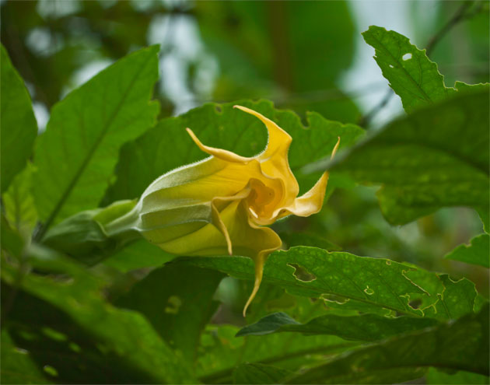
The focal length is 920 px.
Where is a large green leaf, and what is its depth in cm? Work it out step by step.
Position in the image: (348, 279)
Edges: (180, 258), (472, 300)
Size in the image = sqrt((472 - 180)^2 + (300 - 258)^2) = 295 px
Physical size: about 16.4 cm
Depth = focal length * physical size / size in the image = 920 * 16.4 / 295 = 51.1 cm
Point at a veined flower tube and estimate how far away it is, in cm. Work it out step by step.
Position in the image: (208, 206)
Edges: (45, 241), (327, 178)
Size in the image = sqrt((327 - 45)^2 + (241 - 178)^2) = 289 px
Physical size: about 15.9 cm
Depth = focal length * physical size / size in the image = 920 * 15.9 / 289 = 50.6 cm
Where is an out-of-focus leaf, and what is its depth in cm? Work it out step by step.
Position in the image: (223, 135)
Edges: (120, 159), (361, 128)
Size in the image = sqrt((361 - 120)^2 + (159 - 128)^2) = 243 px
Physical size: about 16.1 cm
Depth = focal length * physical size / size in the image = 920 * 16.1 / 243 = 61.0 cm
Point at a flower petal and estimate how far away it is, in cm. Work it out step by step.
Position in the image: (276, 155)
Edges: (253, 110), (292, 198)
Size in the image = sqrt((292 - 253)^2 + (198 - 110)^2) = 96 px
Physical size: about 5.3 cm
Depth = focal length * physical size / size in the image = 920 * 5.3 / 96 = 50.8 cm
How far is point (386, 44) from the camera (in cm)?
51.8
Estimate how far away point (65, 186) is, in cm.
62.5
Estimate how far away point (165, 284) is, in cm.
57.9
